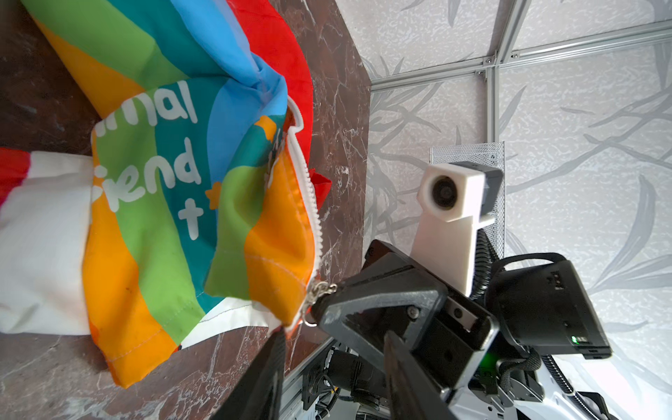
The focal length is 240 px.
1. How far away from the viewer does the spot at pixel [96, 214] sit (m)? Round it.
0.15 m.
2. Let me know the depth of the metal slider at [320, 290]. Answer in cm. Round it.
It's roughly 13 cm from the lens.
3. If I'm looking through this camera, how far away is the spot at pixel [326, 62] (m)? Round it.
About 0.49 m from the camera.
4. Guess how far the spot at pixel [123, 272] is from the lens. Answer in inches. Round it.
It's roughly 6 in from the lens.
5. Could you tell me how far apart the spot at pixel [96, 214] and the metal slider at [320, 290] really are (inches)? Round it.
Best guess: 6 in.
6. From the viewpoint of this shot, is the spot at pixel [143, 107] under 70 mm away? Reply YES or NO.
NO.
